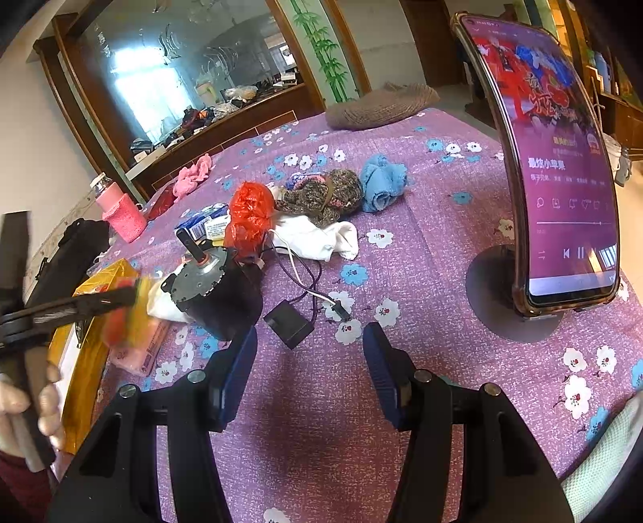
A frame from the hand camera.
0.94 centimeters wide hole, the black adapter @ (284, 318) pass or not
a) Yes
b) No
b)
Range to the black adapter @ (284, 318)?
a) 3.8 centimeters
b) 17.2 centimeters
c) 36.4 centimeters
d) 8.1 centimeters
b)
